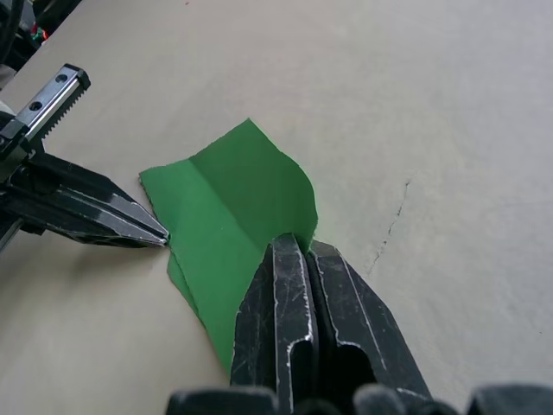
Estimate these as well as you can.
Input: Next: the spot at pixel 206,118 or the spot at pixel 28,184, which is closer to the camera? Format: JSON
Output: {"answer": "spot at pixel 28,184"}
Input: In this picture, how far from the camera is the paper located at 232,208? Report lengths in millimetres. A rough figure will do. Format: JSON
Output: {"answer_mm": 147}
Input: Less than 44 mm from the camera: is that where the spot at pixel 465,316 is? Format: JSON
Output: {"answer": false}
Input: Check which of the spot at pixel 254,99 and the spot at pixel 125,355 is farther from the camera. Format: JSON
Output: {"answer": "spot at pixel 254,99"}
